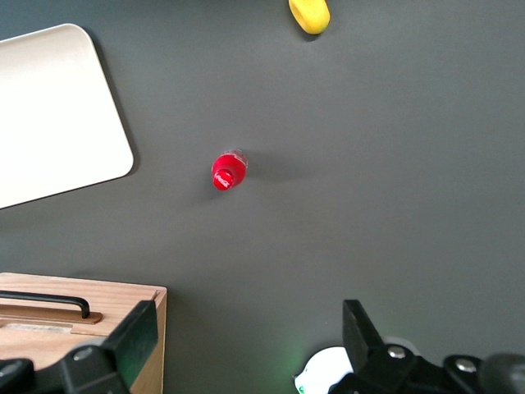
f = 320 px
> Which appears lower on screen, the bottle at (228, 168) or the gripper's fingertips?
The gripper's fingertips.
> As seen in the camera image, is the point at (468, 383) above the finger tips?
No.
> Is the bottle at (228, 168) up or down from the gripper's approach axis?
Up.
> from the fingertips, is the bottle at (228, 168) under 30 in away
Yes.
